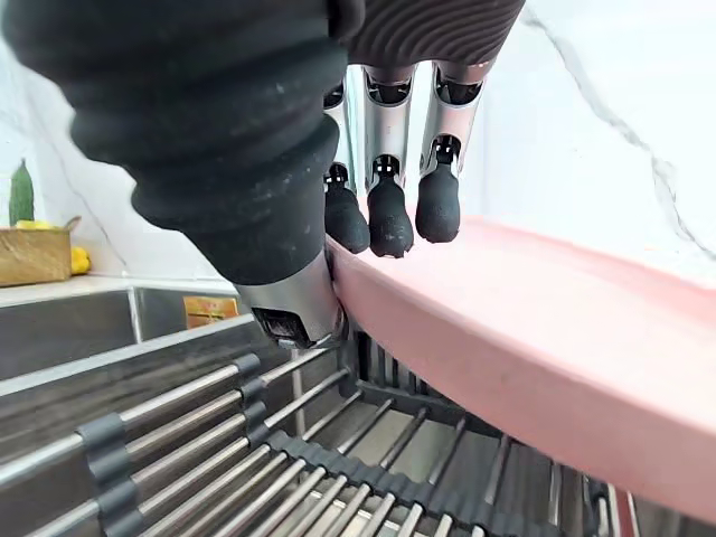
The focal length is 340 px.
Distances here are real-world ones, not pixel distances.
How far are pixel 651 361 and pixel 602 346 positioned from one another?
0.055 feet

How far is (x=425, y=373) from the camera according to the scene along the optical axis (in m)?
0.07

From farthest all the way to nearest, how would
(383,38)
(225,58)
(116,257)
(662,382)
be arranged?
(116,257)
(662,382)
(383,38)
(225,58)

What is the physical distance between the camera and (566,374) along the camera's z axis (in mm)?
55

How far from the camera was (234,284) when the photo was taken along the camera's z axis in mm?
76

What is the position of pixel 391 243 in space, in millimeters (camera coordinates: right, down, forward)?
(14, -12, 109)

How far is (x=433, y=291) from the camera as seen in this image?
153 millimetres

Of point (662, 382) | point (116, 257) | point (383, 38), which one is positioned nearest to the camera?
point (383, 38)

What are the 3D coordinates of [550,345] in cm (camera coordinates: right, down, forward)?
(8.1, 2.6, 13.6)

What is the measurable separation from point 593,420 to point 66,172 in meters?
1.10

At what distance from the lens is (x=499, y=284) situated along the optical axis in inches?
6.77

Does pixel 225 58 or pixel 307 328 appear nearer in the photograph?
pixel 225 58

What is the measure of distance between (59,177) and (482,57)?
108.8cm

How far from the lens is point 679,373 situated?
0.411ft

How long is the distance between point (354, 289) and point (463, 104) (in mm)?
78

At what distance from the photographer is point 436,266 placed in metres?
0.17

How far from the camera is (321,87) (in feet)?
0.20

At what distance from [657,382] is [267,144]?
0.501 feet

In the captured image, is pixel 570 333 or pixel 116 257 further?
pixel 116 257

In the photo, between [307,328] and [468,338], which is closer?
[468,338]

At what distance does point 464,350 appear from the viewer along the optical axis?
6.5 centimetres

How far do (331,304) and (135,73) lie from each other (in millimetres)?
64

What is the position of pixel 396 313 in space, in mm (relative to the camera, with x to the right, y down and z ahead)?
(11, 7, 76)
